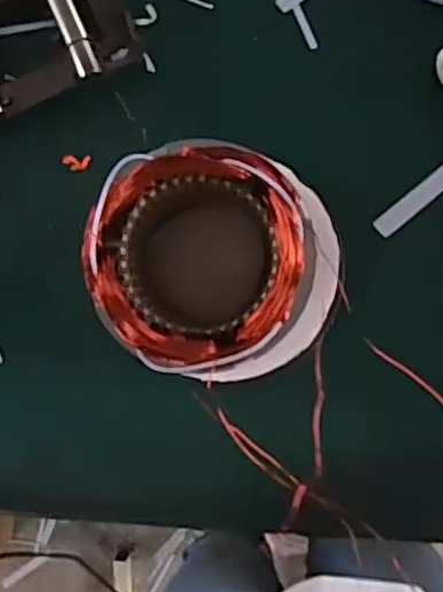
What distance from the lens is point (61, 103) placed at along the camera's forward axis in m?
0.584

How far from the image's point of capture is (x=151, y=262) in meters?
0.601

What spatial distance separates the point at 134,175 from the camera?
16.93 inches

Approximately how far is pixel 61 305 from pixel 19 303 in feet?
0.121

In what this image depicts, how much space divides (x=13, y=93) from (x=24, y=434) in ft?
1.003

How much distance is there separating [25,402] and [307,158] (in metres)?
0.336

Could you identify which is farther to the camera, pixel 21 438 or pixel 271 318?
pixel 21 438

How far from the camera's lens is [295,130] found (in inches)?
23.82

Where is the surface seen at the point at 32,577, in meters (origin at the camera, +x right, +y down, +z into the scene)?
(-0.365, 0.535, 1.365)

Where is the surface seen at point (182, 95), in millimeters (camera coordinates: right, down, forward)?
(-37, -186, 602)

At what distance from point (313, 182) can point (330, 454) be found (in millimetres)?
232

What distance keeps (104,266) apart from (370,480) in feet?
0.966

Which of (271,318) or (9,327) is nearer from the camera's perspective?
(271,318)

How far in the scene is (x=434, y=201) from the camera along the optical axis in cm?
58.7

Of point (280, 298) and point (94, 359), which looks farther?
point (94, 359)

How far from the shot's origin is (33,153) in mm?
595

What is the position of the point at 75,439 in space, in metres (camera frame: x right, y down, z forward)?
(-0.130, 0.125, 0.613)

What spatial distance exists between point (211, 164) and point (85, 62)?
201 mm

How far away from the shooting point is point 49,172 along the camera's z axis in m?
0.600

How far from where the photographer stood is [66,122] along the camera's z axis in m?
0.589

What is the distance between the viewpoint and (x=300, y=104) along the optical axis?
60.6cm
